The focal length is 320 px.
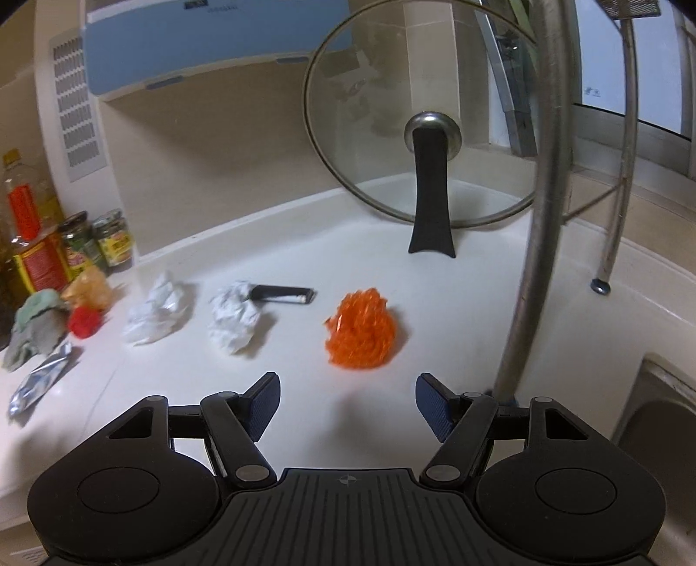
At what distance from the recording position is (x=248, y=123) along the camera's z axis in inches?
14.15

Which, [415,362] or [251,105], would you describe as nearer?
[415,362]

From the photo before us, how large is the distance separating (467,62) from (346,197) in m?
0.30

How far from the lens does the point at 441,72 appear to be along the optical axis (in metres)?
0.41

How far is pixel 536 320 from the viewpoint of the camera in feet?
0.50

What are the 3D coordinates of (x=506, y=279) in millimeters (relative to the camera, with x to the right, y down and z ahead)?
(185, -23, 335)

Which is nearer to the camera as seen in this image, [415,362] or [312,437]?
[312,437]

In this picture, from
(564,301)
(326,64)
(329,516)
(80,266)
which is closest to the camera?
(329,516)

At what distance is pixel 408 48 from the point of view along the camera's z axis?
424 mm

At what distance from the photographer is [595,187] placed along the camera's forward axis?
0.985 ft

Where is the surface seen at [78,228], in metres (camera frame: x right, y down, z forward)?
(-0.438, -0.119, 0.398)

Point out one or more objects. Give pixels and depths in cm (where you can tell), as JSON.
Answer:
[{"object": "sink", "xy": [653, 427]}, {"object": "steel rack leg", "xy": [535, 218], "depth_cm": 12.8}, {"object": "glass lid", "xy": [429, 144]}, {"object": "orange net ball", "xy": [361, 333]}]

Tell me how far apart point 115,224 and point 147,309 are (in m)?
0.27

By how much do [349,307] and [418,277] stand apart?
141mm

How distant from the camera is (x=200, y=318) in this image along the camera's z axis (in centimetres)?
33.1

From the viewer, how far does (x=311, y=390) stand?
23.8 centimetres

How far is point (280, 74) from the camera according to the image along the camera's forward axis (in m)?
0.35

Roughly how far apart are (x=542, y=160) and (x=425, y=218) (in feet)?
0.85
